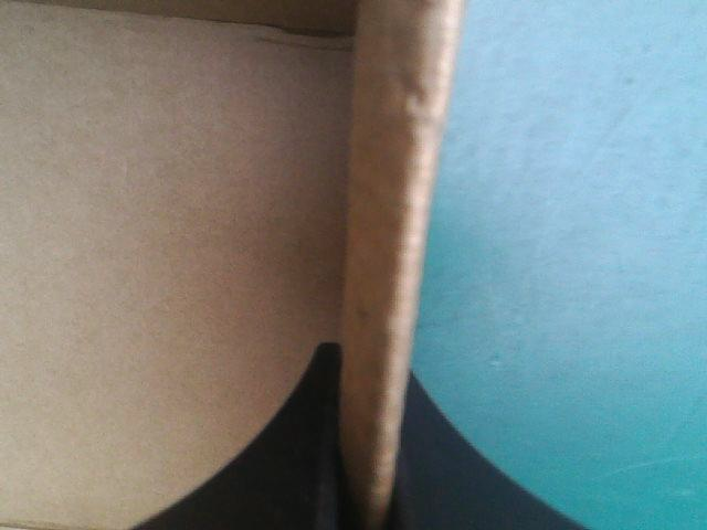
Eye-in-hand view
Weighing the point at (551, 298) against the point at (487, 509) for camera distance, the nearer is the point at (487, 509).
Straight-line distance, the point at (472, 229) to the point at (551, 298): 34 mm.
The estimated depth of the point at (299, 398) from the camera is 93 mm.
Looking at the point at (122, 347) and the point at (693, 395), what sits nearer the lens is the point at (122, 347).
